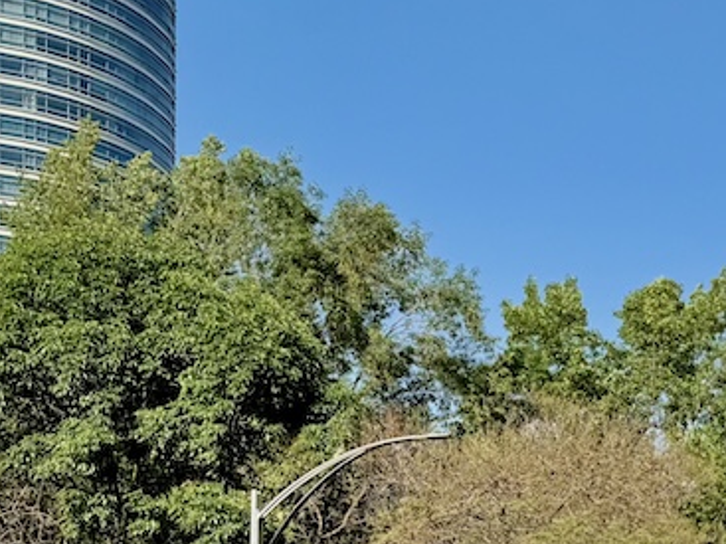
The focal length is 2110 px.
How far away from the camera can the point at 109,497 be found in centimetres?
4391

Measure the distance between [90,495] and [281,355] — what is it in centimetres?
493

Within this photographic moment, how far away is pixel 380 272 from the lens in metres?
59.8

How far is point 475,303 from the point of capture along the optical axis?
61430 millimetres

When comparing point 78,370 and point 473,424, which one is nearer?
point 78,370

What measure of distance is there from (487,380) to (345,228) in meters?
7.09

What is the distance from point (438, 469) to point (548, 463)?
2.97 metres

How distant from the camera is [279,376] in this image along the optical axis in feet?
146

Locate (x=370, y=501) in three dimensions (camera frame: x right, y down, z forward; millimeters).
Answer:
(172, 4983, 45756)

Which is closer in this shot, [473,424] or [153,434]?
[153,434]

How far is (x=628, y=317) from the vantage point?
223ft

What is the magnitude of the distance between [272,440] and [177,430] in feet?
6.73

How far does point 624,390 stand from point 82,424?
26.7 m

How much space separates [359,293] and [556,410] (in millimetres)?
6629

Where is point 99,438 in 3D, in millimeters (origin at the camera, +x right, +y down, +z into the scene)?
(-5398, 3409, 43178)

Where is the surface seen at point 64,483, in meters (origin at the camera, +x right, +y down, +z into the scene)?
(-6.28, 4.45, 44.18)

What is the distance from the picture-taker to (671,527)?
156ft

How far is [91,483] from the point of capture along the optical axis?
145 feet

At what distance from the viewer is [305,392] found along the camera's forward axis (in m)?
45.7

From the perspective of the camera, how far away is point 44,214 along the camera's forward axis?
5342 cm
